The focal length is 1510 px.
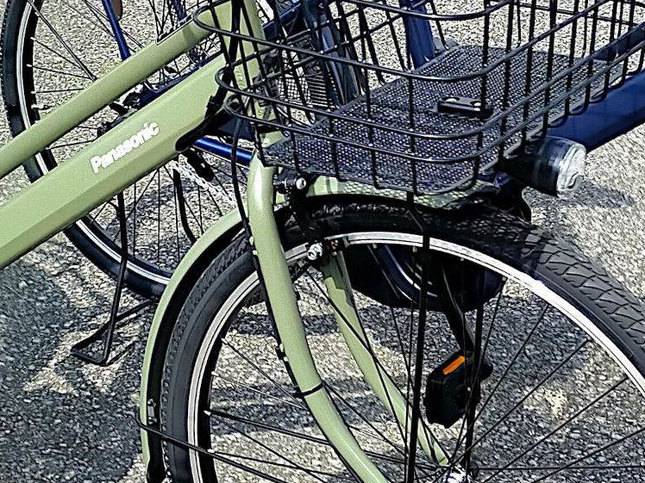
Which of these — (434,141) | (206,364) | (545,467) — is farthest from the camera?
(545,467)

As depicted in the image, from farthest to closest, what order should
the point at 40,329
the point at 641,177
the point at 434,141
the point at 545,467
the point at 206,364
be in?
the point at 641,177
the point at 40,329
the point at 545,467
the point at 206,364
the point at 434,141

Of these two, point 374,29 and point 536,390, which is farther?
point 536,390

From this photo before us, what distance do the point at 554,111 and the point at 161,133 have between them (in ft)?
1.98

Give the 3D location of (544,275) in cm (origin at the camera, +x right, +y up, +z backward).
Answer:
(30, -5, -206)

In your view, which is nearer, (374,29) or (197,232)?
(374,29)

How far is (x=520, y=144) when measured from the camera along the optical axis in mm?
1983

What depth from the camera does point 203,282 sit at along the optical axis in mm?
2268

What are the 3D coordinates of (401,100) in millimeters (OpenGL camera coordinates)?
(112, 201, -2138)

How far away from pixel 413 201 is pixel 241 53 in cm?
31

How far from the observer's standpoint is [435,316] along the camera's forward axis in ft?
8.87

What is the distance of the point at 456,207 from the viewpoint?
6.72ft

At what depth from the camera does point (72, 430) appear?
3171 millimetres

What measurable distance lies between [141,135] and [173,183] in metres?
1.34

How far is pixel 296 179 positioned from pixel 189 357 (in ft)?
1.17

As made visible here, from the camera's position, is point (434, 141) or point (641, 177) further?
point (641, 177)

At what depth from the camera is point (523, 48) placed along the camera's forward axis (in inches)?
71.2

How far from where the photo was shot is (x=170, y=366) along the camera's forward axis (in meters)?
2.33

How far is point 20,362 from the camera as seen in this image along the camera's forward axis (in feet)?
11.1

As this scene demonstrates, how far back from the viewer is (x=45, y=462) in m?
3.07

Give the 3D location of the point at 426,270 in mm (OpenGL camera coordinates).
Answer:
(149, -42, -2167)

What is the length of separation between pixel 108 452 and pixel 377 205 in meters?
1.21

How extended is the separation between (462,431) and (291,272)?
1.33 feet
